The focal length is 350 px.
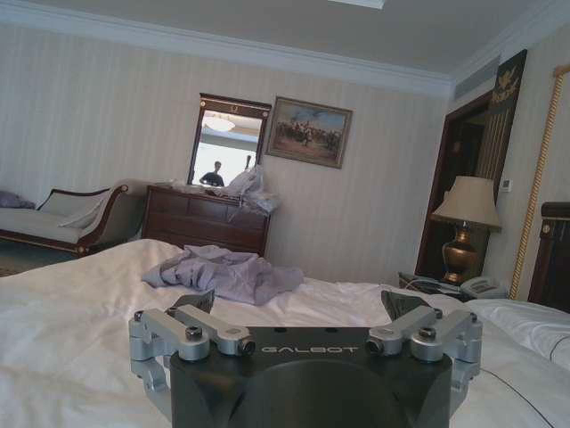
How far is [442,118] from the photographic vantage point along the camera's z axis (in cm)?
353.8

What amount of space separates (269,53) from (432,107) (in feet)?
5.76

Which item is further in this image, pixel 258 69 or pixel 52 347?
pixel 258 69

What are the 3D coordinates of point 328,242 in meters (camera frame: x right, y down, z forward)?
(0.493, 0.268, 3.638)

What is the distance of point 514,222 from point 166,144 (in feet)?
10.29

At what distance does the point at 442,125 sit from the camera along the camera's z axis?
3540mm

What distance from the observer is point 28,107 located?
3.66m

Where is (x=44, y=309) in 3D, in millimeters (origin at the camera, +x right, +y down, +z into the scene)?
(-515, 204, 754)

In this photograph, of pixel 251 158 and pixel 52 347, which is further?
pixel 251 158

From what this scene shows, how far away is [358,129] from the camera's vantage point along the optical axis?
3.58 meters

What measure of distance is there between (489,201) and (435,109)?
67.88 inches

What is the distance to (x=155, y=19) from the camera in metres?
3.39

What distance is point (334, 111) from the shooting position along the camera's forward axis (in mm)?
3570

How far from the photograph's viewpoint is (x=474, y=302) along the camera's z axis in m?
1.63

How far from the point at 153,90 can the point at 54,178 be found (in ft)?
4.63

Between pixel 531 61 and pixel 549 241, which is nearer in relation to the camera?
pixel 549 241

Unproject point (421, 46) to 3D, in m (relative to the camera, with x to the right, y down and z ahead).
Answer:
(1.243, -1.493, 3.054)

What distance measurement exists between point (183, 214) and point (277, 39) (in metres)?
1.93

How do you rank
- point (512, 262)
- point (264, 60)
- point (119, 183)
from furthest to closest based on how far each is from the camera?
point (264, 60) > point (119, 183) > point (512, 262)

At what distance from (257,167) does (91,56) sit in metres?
2.16

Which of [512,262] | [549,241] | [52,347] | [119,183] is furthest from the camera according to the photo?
[119,183]

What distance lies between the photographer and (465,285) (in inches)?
81.17

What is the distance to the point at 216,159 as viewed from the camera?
3.60 metres
